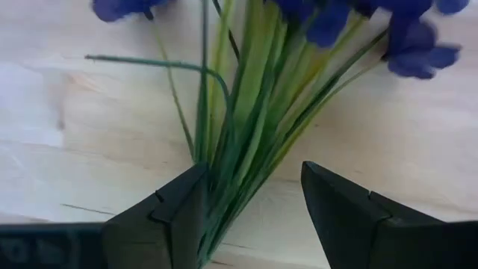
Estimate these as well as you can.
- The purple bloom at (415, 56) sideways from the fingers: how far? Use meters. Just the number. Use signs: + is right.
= +0.057
